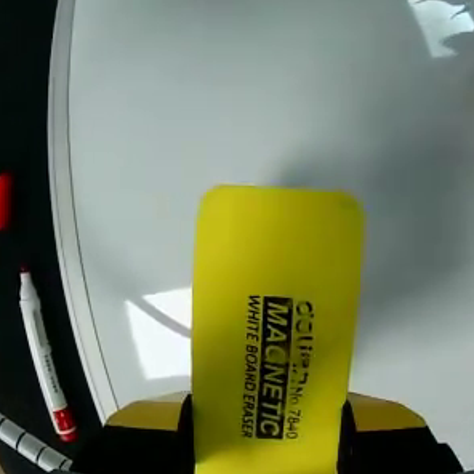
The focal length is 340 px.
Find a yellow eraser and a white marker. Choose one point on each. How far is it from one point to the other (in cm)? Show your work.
Yellow eraser: pixel (277, 252), depth ≈ 8.9 cm
White marker: pixel (60, 412), depth ≈ 18.3 cm
Offset across the image ≈ 18.4 cm
Depth offset = 18.3 - 8.9 = 9.4 cm
Distance = sqrt(offset across the image^2 + depth offset^2) = sqrt(18.4^2 + 9.4^2) = 20.7 cm
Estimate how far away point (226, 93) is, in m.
0.173
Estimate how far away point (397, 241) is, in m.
0.174
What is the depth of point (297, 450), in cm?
8.4
